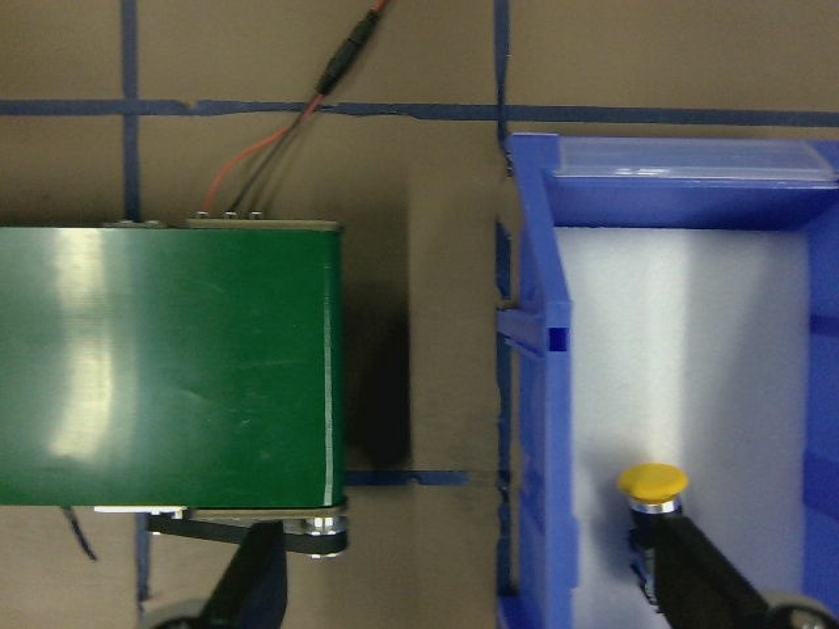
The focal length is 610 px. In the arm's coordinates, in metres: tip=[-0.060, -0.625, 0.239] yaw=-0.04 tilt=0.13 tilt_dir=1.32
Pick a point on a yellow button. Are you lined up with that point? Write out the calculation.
Yellow button: at (650, 484)
Going straight down, the gripper lands at: (431, 409)
Offset right in the picture ≈ 0.124 m
Offset up in the picture ≈ -0.038 m
Picture right, in the arm's axes = (cos(yaw), sin(yaw)) = (cos(-0.04), sin(-0.04)) = (0.999, -0.040)
Picture up, in the arm's axes = (-sin(yaw), cos(yaw)) = (0.040, 0.999)
Move = offset right × picture right + offset up × picture up = 0.124 × (0.999, -0.040) + (-0.038) × (0.040, 0.999) = (0.122, -0.043) m
Goal = tip + move = (-0.060, -0.625) + (0.122, -0.043) = (0.062, -0.668) m
Distance to move = √(0.122² + (-0.043)²) = 0.129 m
Lined up (within 0.02 m)? 0.129 ≥ 0.02, so no
